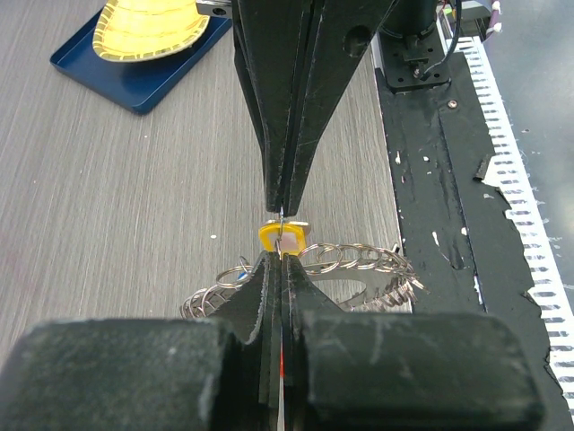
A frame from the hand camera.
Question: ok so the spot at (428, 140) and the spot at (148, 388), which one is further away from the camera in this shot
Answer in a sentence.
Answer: Of the two, the spot at (428, 140) and the spot at (148, 388), the farther is the spot at (428, 140).

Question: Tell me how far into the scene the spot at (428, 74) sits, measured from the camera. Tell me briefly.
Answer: The spot at (428, 74) is at a depth of 399 mm.

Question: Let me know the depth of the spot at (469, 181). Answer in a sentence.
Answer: Looking through the camera, the spot at (469, 181) is about 347 mm away.

